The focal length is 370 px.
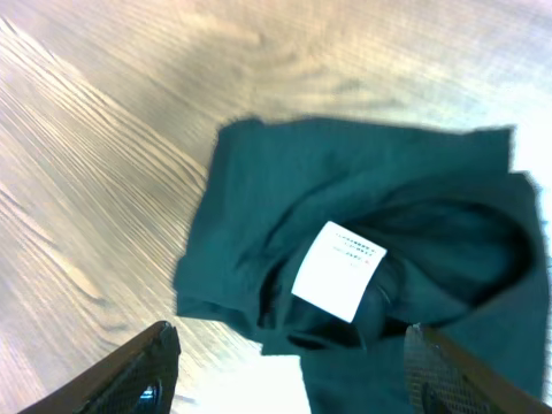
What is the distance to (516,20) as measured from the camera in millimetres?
234

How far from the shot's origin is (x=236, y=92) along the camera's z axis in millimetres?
323

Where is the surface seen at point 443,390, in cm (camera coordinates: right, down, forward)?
(3.3, 3.7, 7.3)

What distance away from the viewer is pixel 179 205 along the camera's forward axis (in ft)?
1.102

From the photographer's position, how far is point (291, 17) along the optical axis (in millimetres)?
308

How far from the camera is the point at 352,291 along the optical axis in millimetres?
136

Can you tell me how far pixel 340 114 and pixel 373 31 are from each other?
2.63 inches

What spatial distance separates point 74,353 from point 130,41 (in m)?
0.319

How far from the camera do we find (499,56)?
236 mm

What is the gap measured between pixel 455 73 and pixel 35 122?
0.447 metres

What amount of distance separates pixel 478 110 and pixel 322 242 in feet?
0.545

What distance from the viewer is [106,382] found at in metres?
0.064

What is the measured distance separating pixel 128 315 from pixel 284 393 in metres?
0.164

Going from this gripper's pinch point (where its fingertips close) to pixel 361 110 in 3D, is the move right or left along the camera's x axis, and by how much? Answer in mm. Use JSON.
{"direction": "right", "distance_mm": 60}

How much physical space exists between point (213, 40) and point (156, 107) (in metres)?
0.082

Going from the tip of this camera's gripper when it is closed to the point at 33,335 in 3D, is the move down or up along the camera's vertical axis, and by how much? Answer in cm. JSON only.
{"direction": "down", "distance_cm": 10.2}

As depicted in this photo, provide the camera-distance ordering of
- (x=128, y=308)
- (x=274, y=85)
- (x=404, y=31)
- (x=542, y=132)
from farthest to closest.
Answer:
(x=128, y=308), (x=274, y=85), (x=404, y=31), (x=542, y=132)

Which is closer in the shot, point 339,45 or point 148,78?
point 339,45

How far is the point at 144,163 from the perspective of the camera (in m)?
0.360

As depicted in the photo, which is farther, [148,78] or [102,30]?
[102,30]

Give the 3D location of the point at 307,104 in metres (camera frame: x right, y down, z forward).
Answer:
(0.025, -0.081, 0.292)

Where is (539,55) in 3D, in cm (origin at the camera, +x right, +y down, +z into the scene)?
(16.7, -9.5, 22.6)

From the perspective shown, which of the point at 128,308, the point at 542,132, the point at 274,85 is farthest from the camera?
the point at 128,308

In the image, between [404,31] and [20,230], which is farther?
[20,230]

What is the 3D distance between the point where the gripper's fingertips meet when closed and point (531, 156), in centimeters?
21.1

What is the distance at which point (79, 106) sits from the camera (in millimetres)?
410

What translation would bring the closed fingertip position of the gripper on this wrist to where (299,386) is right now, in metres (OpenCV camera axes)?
(0.014, 0.097, 0.176)
